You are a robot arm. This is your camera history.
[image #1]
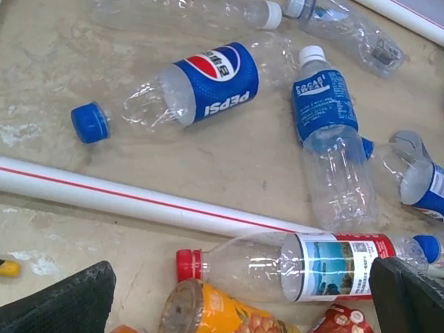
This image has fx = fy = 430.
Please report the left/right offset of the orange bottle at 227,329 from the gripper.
1.0in left
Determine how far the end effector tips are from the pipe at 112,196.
9.2in
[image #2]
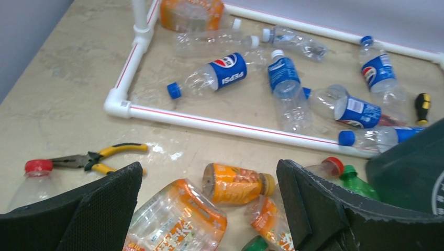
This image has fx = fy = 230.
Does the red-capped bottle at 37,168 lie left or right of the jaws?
left
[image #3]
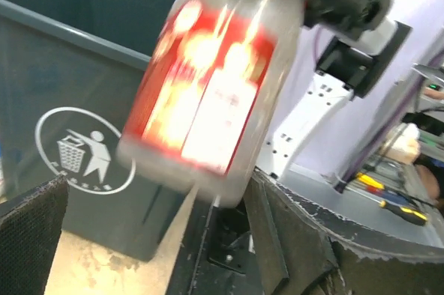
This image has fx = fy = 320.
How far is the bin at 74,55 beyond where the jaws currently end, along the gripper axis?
7.2in
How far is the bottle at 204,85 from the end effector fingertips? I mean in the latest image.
2.1in
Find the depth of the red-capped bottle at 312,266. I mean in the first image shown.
14.4in
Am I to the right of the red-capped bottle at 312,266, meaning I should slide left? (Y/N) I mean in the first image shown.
N
